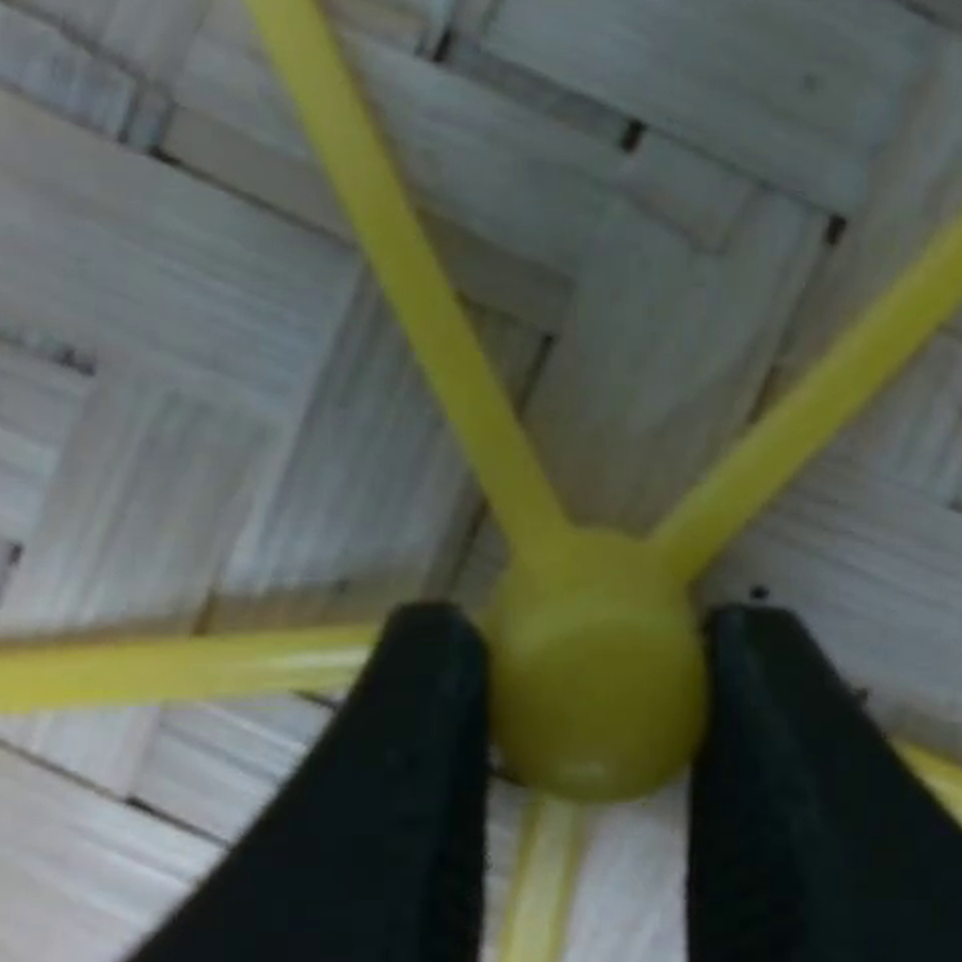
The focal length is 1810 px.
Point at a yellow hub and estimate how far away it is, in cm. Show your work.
Pixel: (594, 616)
Endpoints: (590, 532), (605, 799)
Apparent span = √((605 − 590)² + (799 − 532)²) = 267 px
Real span ≈ 1.7 cm
Depth = focal length × real span / apparent span = 1810 × 1.7 / 267 = 11.5 cm
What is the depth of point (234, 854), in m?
0.086
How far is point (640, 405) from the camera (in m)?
0.124
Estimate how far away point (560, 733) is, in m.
0.109
